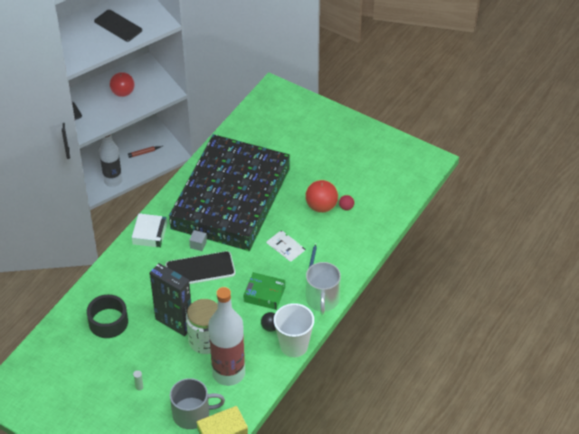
the box @ [264, 290] distance from viewpoint = 11.2 feet.
sensor-to-ball @ [268, 322] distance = 11.0 feet.
distance from camera to the phone @ [204, 267] = 11.4 feet.
